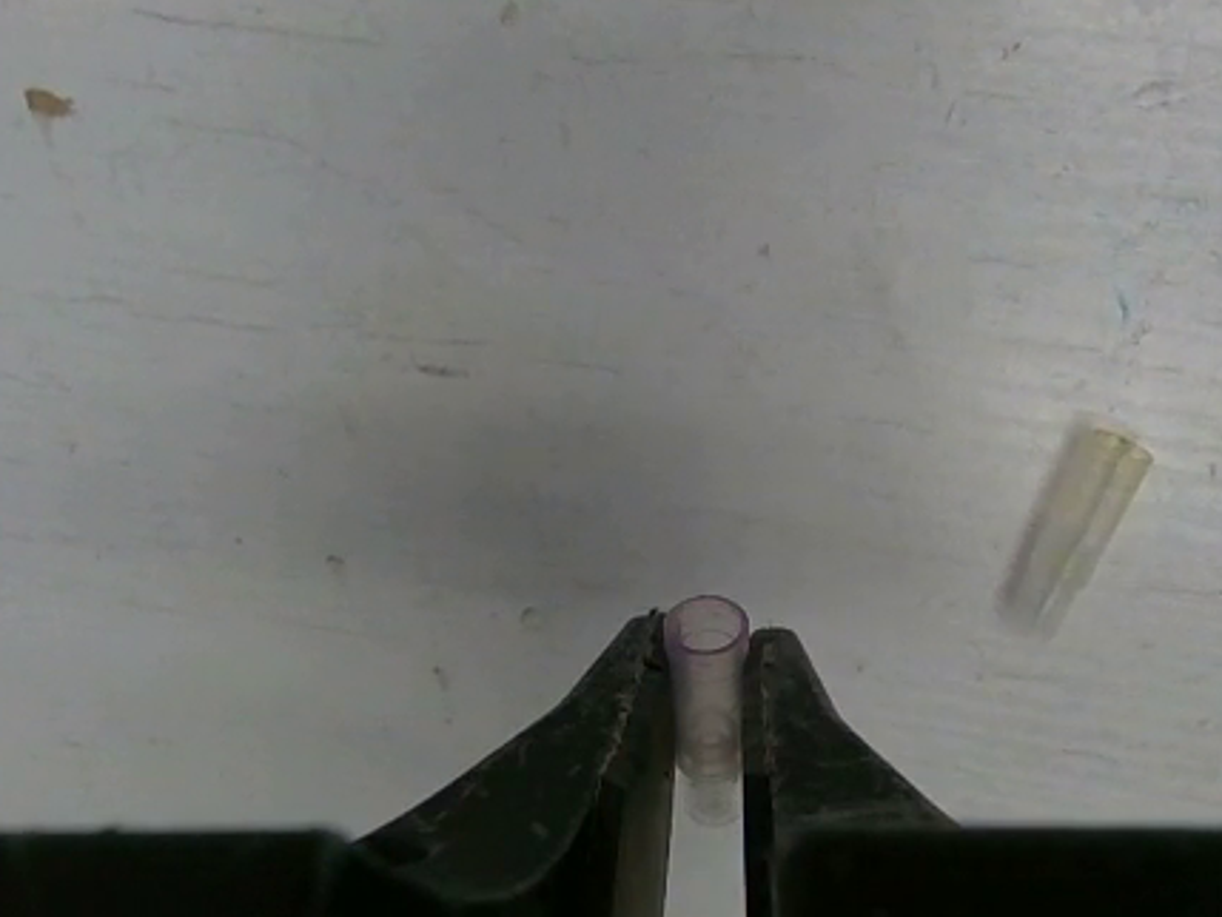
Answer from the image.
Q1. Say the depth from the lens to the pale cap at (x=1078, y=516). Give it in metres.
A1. 0.173 m

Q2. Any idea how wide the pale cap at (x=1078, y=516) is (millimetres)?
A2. 13 mm

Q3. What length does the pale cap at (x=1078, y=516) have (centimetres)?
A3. 3.6 cm

